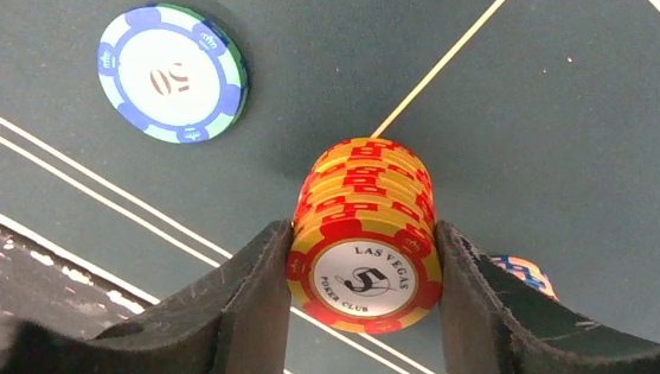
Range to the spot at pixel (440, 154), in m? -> 0.157 metres
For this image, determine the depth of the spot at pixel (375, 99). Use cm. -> 14.9 centimetres
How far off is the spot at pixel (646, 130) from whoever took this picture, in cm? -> 14.3 centimetres
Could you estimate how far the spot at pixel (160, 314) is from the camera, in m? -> 0.086 metres
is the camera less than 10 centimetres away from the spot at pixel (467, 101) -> nope
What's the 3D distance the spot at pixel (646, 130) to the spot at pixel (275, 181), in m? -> 0.115 metres
